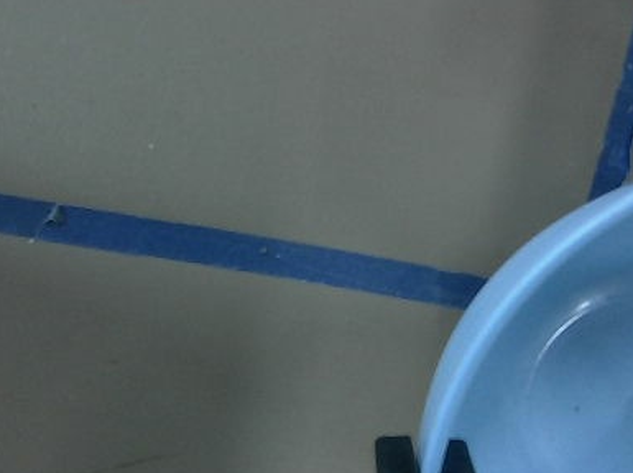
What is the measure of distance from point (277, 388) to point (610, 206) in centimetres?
10.1

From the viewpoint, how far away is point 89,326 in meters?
0.201

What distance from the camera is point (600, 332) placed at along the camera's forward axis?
0.631 ft

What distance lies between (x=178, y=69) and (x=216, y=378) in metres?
0.082

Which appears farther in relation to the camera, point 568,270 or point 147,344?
point 147,344

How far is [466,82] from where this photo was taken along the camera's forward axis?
196mm

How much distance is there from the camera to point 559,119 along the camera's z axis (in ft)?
0.657

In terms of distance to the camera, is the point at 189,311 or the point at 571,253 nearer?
the point at 571,253

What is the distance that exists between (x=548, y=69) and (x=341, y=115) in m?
0.055

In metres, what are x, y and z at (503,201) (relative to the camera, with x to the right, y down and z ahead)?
(0.050, -0.009, 0.203)

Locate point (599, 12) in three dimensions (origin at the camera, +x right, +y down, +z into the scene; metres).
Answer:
(0.073, -0.058, 0.195)

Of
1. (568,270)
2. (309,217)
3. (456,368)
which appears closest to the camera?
(456,368)

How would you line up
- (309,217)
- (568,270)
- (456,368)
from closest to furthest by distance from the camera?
1. (456,368)
2. (568,270)
3. (309,217)

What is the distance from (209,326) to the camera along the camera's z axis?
0.668ft

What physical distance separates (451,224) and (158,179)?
0.254 ft

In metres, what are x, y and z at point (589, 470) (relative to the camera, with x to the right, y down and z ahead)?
(0.071, 0.061, 0.197)

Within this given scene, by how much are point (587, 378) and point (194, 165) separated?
0.115 meters

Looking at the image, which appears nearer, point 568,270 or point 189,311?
point 568,270

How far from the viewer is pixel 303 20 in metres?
0.190

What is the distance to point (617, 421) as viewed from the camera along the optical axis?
19.6 centimetres

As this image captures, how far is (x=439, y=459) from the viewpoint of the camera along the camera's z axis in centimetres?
14.5

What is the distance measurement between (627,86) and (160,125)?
12.2 cm

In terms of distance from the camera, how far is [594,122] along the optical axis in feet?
0.660
